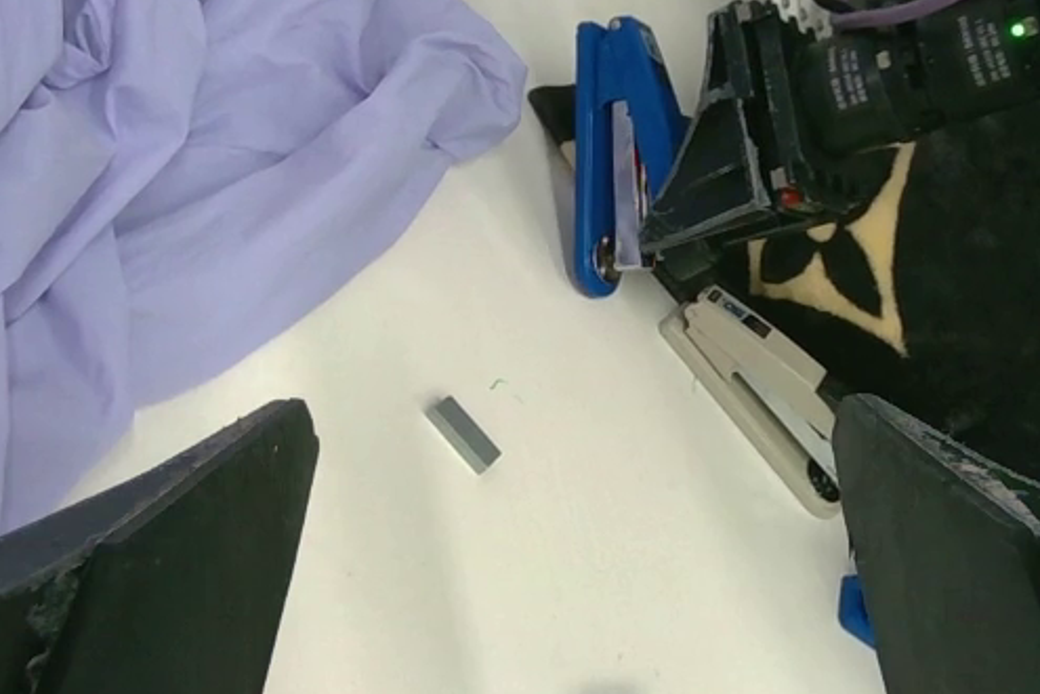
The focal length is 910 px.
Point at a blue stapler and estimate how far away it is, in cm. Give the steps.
Pixel: (629, 120)
Endpoints: (629, 270), (632, 20)
Apparent span = sqrt((632 - 629)^2 + (270 - 20)^2) = 250 px
True span ≈ 13.5 cm
Depth = focal length * true span / apparent span = 910 * 13.5 / 250 = 49.1 cm
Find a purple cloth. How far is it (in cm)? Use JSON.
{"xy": [91, 89], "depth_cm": 33.2}
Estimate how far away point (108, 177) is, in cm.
32.7
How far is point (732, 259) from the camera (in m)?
0.551
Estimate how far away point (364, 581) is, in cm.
35.5
